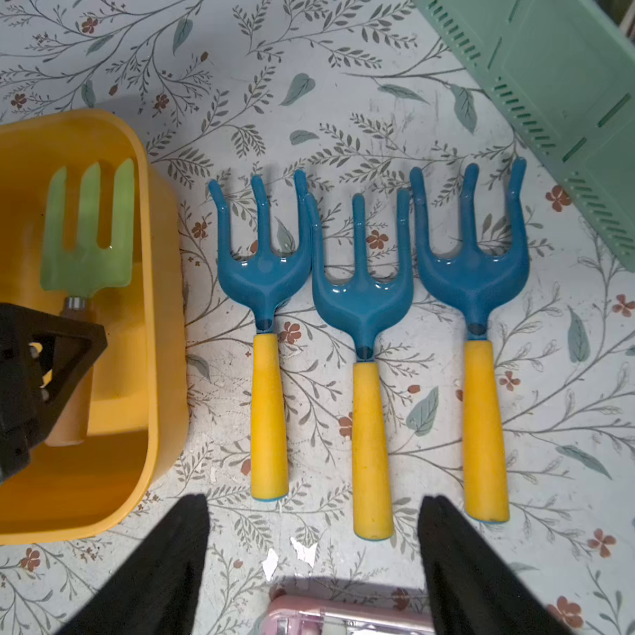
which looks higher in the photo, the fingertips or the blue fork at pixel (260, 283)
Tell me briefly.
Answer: The blue fork at pixel (260, 283) is higher in the photo.
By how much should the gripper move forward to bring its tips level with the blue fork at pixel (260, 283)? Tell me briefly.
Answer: That'd be 18.5 centimeters.
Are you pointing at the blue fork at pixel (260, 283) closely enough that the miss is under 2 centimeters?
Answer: No
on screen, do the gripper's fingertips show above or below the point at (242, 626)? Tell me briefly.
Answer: The gripper's fingertips appear above the point at (242, 626) in the image.
